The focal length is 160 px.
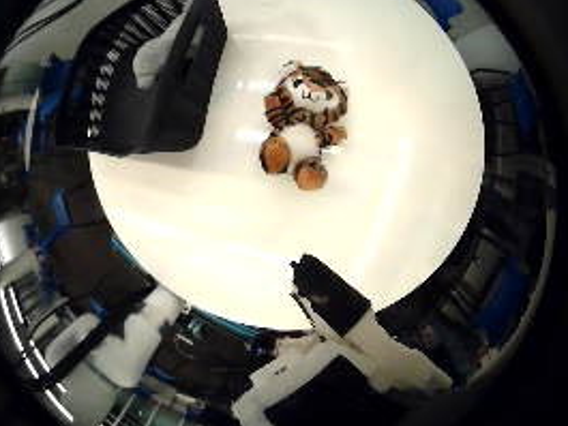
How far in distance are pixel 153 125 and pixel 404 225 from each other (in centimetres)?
40.5

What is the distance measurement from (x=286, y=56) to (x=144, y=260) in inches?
21.10

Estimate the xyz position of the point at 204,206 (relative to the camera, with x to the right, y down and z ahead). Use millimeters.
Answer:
(-142, -10, 268)

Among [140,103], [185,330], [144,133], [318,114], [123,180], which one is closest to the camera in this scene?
[144,133]

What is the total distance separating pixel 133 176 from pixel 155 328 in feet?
1.140

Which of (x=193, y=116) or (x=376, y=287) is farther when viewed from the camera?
(x=376, y=287)

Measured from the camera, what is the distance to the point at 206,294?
1.078ft

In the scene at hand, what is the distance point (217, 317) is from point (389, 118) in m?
0.665

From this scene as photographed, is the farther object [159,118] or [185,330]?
[185,330]

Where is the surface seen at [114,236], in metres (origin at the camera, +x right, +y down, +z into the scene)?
(-0.563, 0.094, 0.361)

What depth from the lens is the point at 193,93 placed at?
162mm

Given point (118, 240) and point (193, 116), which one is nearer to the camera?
point (193, 116)

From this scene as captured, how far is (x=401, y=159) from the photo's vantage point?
24.1 centimetres

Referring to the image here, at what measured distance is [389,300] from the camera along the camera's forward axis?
0.328m

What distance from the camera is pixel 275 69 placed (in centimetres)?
20.2

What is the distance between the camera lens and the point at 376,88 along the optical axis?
0.208m

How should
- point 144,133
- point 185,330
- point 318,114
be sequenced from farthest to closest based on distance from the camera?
1. point 185,330
2. point 318,114
3. point 144,133

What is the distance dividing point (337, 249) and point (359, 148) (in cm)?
17.5

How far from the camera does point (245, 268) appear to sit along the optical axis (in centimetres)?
30.2

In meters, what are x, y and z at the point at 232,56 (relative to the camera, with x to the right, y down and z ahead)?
(-0.078, -0.268, 0.191)

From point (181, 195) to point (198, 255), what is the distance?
5.03 inches

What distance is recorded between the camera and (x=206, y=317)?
1.463 ft

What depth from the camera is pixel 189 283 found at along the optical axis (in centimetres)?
32.1
